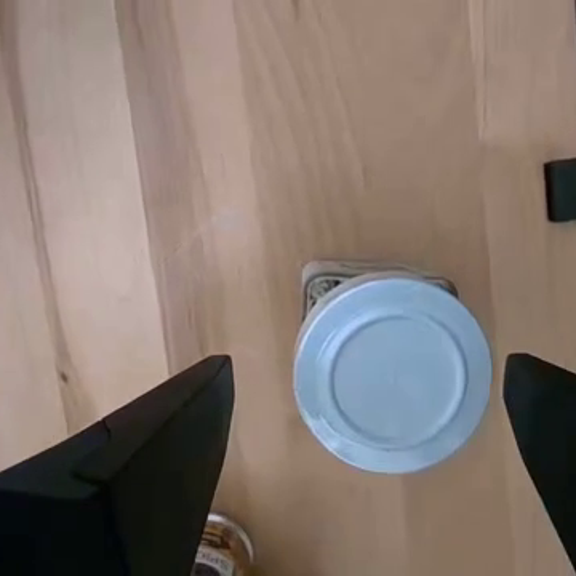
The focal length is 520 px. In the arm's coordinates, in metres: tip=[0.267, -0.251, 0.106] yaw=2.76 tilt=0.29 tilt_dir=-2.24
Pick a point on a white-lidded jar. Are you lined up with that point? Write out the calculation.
White-lidded jar: pixel (394, 372)
Going straight down, the gripper lands at: (358, 377)
Offset right in the picture ≈ 0.007 m
Offset up in the picture ≈ 0.001 m
Picture right, in the arm's axes = (cos(yaw), sin(yaw)) = (cos(2.76), sin(2.76)) = (-0.928, 0.372)
Picture up, in the arm's axes = (-sin(yaw), cos(yaw)) = (-0.372, -0.928)
Move = offset right · picture right + offset up · picture up = 0.007 · (-0.928, 0.372) + 0.001 · (-0.372, -0.928) = (-0.007, 0.002) m
Goal = tip + move = (0.267, -0.251) + (-0.007, 0.002) = (0.260, -0.249) m
Distance to move = √((-0.007)² + 0.002²) = 0.007 m
Lined up (within 0.02 m)? 0.007 < 0.02, so yes
